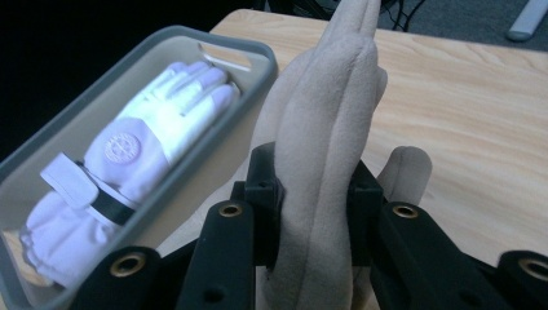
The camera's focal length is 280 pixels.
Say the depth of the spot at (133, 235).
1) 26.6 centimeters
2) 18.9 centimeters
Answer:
2
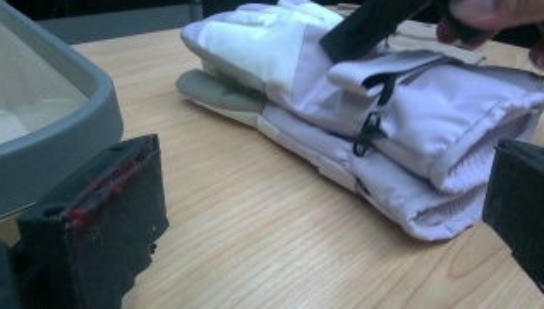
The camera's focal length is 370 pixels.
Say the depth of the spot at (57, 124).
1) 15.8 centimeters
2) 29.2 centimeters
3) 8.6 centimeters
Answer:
3
